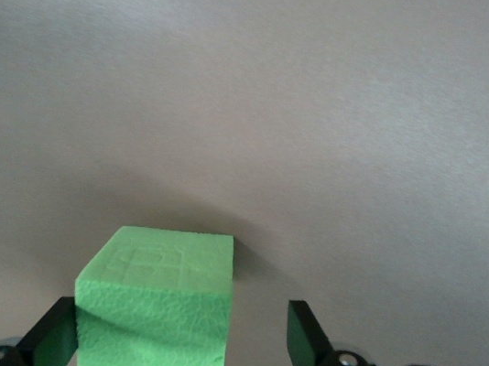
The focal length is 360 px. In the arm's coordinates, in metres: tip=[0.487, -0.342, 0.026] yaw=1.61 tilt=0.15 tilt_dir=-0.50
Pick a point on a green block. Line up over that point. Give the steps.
Green block: at (153, 294)
Spot straight below the gripper: (183, 318)
Error right in the image ~ -0.007 m
Error up in the image ~ 0.028 m
Image right, in the arm's axes = (cos(yaw), sin(yaw)) = (cos(1.61), sin(1.61)) = (-0.039, 0.999)
Image up, in the arm's axes = (-sin(yaw), cos(yaw)) = (-0.999, -0.039)
Move = error right * image right + error up * image up = -0.007 * (-0.039, 0.999) + 0.028 * (-0.999, -0.039) = (-0.028, -0.008) m
Target = tip + move = (0.487, -0.342) + (-0.028, -0.008) = (0.459, -0.350) m
Length of the move = sqrt((-0.028)**2 + (-0.008)**2) = 0.029 m
Lined up before moving (within 0.02 m)? 0.029 >= 0.02, so no
